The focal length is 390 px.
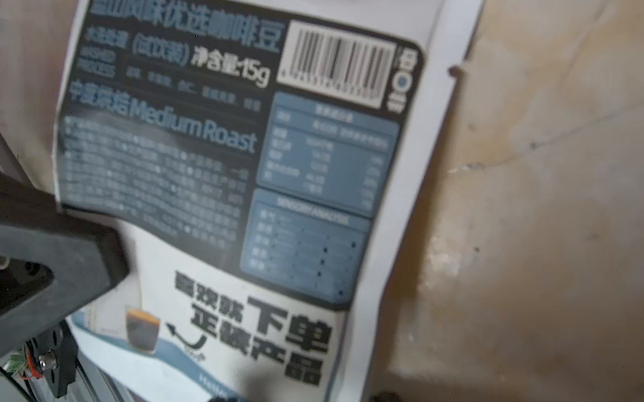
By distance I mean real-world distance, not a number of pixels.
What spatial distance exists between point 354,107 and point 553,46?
35 mm

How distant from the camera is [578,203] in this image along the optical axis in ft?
0.229

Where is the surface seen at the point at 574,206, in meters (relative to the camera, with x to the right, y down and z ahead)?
(0.043, 0.001, 0.070)

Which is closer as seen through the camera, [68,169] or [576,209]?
[576,209]

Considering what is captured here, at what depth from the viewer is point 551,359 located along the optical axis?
7.6 centimetres

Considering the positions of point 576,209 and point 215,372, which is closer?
point 576,209

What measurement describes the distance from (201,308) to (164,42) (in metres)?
0.059

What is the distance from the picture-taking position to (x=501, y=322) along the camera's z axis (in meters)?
0.080

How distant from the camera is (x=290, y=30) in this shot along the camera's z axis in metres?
0.080

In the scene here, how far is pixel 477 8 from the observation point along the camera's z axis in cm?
7.4

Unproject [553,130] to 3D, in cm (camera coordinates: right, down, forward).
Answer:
(4.0, -1.1, 7.0)

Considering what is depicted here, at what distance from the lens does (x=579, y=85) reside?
0.067 meters

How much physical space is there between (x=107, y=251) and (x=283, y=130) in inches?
2.16

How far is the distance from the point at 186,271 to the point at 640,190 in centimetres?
9.0

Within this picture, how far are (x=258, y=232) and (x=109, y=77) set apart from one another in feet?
0.164

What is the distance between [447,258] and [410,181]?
0.019m

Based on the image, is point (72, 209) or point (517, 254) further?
point (72, 209)

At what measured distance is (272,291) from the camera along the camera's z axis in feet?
0.287

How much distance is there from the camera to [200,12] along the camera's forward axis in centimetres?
8.6

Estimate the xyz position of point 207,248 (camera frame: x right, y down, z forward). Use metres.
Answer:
(-0.027, 0.010, 0.089)

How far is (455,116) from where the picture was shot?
3.13 inches
